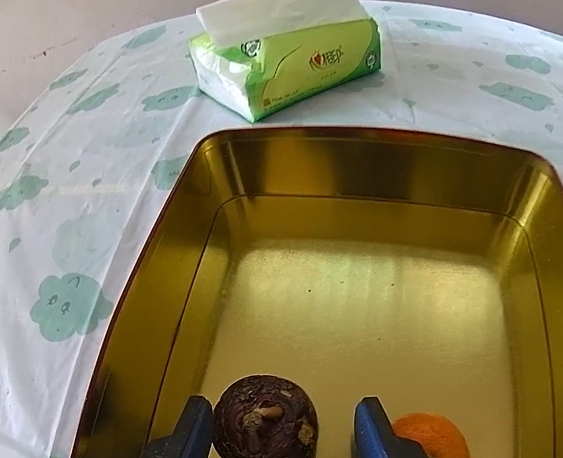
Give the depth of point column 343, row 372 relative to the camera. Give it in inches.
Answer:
5.9 inches.
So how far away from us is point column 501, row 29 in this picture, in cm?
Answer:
40.3 centimetres.
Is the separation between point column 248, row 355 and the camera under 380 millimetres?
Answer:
Yes.
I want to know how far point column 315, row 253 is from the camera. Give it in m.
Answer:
0.191 metres.
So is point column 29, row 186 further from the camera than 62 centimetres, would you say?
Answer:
No.
